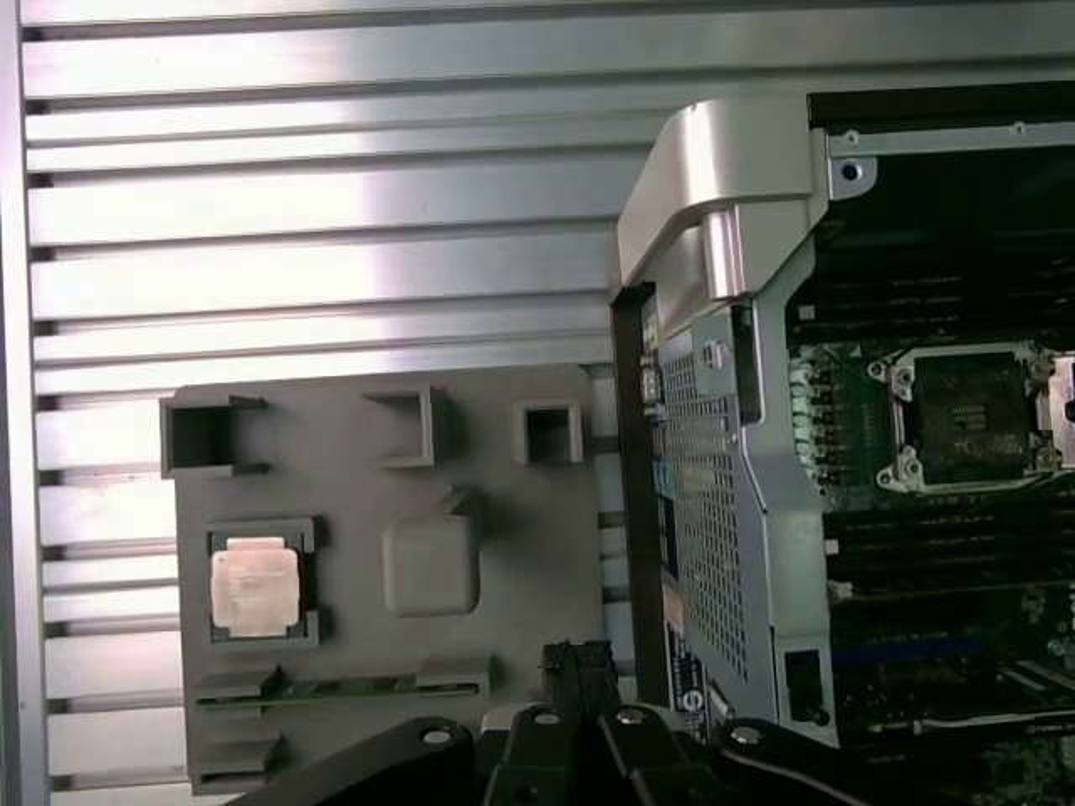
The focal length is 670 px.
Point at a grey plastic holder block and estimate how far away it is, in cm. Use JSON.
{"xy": [546, 427], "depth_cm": 33.7}
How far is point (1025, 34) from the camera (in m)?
0.368
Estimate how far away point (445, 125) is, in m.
0.360
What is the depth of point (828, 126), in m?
0.190
